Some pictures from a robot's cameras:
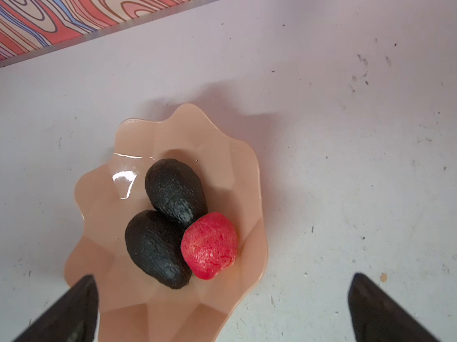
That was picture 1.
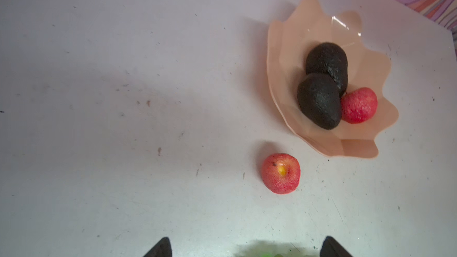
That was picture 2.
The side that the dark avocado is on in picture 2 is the right.
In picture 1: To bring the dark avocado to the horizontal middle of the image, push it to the right.
